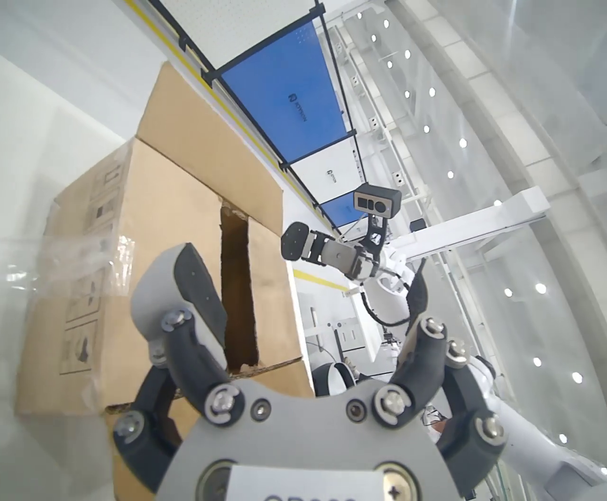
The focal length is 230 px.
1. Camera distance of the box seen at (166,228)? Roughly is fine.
About 21 cm.
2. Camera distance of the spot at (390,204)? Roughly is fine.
About 32 cm.
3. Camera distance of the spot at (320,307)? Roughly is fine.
About 312 cm.
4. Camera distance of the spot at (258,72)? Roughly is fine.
About 205 cm.
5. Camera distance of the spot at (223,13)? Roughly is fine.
About 158 cm.
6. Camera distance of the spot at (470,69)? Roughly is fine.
About 417 cm.
